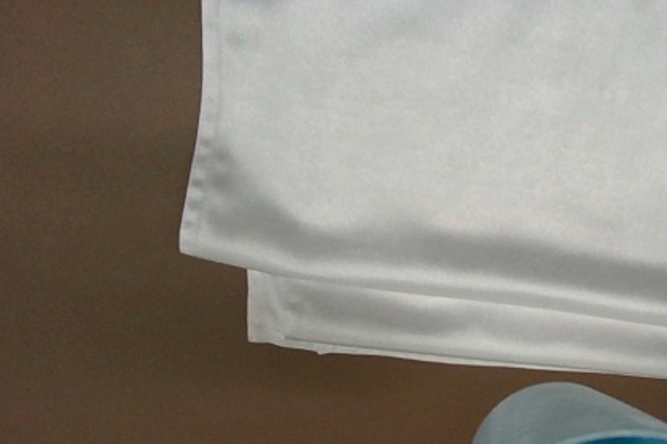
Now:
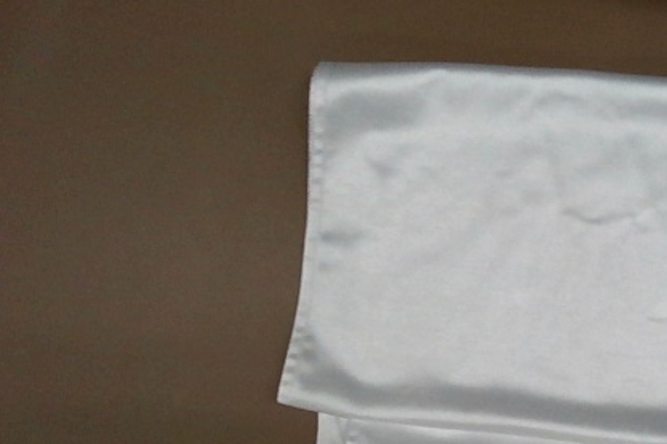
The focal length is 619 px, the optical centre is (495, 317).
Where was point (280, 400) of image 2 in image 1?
[184, 249]
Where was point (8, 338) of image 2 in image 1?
out of view
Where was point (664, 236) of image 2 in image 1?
out of view
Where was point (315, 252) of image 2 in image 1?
[220, 13]
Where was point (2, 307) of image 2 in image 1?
out of view
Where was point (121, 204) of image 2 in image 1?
out of view
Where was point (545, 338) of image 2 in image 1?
[581, 161]
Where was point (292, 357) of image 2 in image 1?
[196, 185]
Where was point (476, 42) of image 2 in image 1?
out of view
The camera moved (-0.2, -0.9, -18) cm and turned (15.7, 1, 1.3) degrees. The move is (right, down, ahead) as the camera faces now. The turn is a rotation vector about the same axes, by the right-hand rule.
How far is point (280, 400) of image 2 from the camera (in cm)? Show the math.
In image 1: (184, 249)
Lens distortion: small
Corrected for the turn = (184, 249) rotated by (-15.7, -1, -1.3) degrees = (168, 427)
Disparity in x = 168 - 280 = -112 px
Pixels from centre = 168 - 495 = -327 px
Depth = (focal length * move right - pixels from centre * move ahead) / disparity = (619 * (-0.2) - (-327) * (-18)) / (-112) = (-123.8 - 5886) / (-112) = -6009.8 / (-112) = 53.7 cm
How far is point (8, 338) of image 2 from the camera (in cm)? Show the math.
In image 1: out of view, so can't triangulate
Depth ~ 55.5 cm
